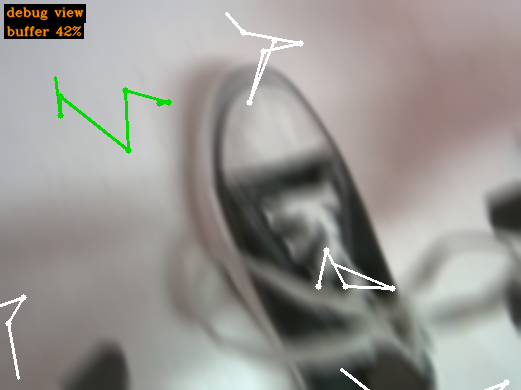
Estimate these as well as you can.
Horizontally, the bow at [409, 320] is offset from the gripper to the right.
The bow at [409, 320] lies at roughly 14.8 cm from the camera.
